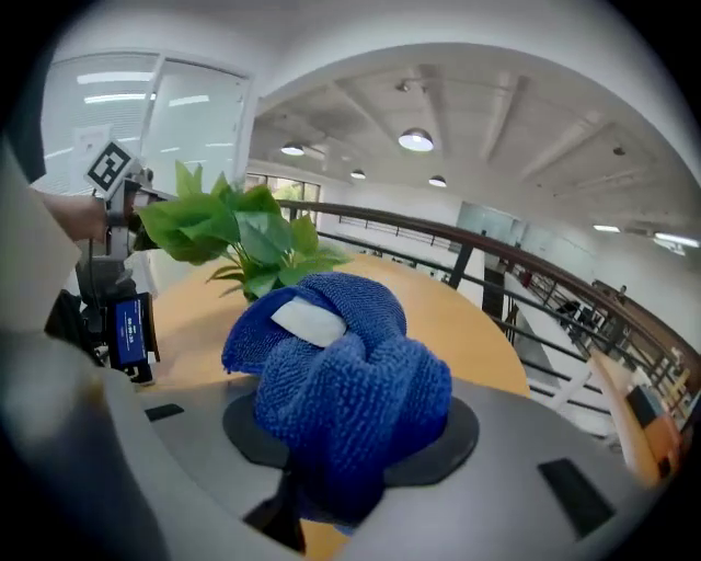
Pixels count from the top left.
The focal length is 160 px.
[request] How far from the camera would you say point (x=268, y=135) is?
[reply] 3.44 m
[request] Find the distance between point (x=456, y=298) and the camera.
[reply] 0.57 m
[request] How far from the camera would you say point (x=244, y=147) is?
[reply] 1.24 m
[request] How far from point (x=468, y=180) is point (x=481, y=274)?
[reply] 3.57 m
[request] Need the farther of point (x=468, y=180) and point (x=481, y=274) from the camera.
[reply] point (x=468, y=180)
